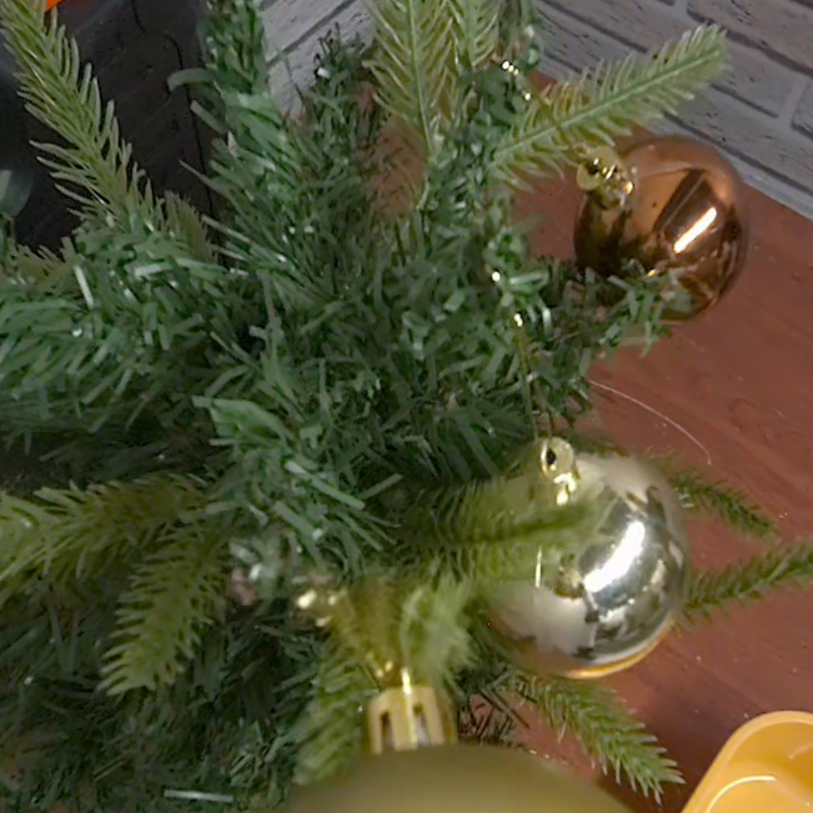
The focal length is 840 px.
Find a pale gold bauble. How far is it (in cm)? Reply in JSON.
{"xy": [581, 617], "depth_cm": 19.0}
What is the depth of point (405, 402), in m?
0.180
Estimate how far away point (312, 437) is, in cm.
15.8
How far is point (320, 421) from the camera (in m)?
0.161
